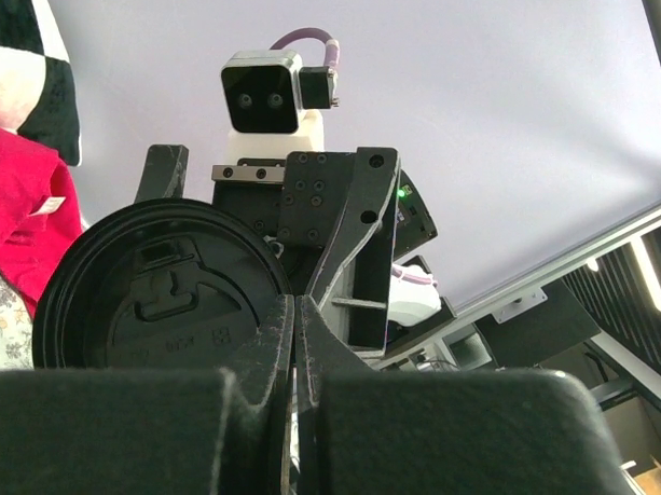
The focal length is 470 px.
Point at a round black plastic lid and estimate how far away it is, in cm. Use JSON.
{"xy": [168, 279], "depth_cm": 16.9}
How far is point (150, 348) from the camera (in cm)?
16.8
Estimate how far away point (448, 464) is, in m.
0.030
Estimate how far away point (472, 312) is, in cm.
90.1
